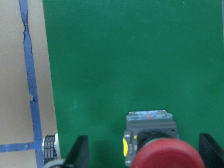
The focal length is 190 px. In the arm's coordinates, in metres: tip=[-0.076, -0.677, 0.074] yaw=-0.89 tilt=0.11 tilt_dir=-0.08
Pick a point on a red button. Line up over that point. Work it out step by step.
Red button: at (167, 157)
Where the gripper would land: (142, 138)
Offset right in the picture ~ 0.008 m
Offset up in the picture ~ 0.007 m, ignoring height (the point only appears below the landing spot because of the viewpoint)
Picture right, in the arm's axes = (cos(yaw), sin(yaw)) = (cos(-0.89), sin(-0.89)) = (0.629, -0.777)
Picture up, in the arm's axes = (-sin(yaw), cos(yaw)) = (0.777, 0.629)
Move = offset right * picture right + offset up * picture up = 0.008 * (0.629, -0.777) + 0.007 * (0.777, 0.629) = (0.010, -0.002) m
Goal = tip + move = (-0.076, -0.677) + (0.010, -0.002) = (-0.066, -0.679) m
Distance to move = sqrt(0.010**2 + (-0.002)**2) = 0.010 m
Lined up before the move (within 0.02 m)? 0.010 < 0.02, so yes
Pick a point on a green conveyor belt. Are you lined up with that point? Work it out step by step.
Green conveyor belt: at (132, 56)
Where the gripper would land: (142, 138)
Offset right in the picture ~ -0.007 m
Offset up in the picture ~ 0.071 m
Picture right, in the arm's axes = (cos(yaw), sin(yaw)) = (cos(-0.89), sin(-0.89)) = (0.629, -0.777)
Picture up, in the arm's axes = (-sin(yaw), cos(yaw)) = (0.777, 0.629)
Move = offset right * picture right + offset up * picture up = -0.007 * (0.629, -0.777) + 0.071 * (0.777, 0.629) = (0.051, 0.050) m
Goal = tip + move = (-0.076, -0.677) + (0.051, 0.050) = (-0.025, -0.627) m
Distance to move = sqrt(0.051**2 + 0.050**2) = 0.071 m
Lined up (within 0.02 m)? 0.071 >= 0.02, so no
